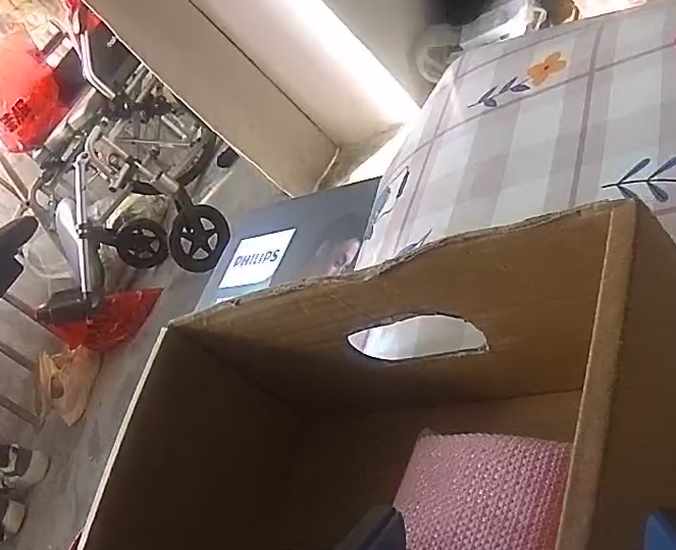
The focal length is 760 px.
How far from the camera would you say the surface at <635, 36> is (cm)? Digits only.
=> 48.9
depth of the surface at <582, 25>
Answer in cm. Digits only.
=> 55.2
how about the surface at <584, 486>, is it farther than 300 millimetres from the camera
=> Nope
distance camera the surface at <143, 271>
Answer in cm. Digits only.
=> 231.4
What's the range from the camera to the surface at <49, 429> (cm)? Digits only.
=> 226.2
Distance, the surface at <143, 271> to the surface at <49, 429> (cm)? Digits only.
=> 57.3
